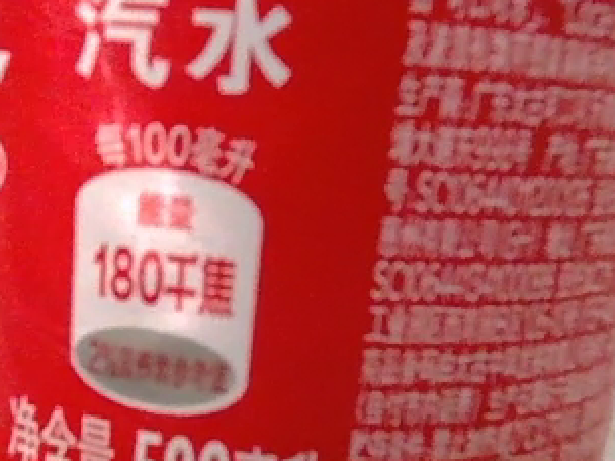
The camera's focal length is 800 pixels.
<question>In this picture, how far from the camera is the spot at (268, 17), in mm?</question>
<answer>49 mm</answer>
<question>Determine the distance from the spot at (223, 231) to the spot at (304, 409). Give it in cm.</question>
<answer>1.3 cm</answer>
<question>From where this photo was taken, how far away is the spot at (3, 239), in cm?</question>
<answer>5.3 cm</answer>
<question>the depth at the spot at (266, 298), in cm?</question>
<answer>5.0 cm</answer>
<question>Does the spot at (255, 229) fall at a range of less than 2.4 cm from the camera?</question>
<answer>nope</answer>
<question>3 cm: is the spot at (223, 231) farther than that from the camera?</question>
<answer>yep</answer>
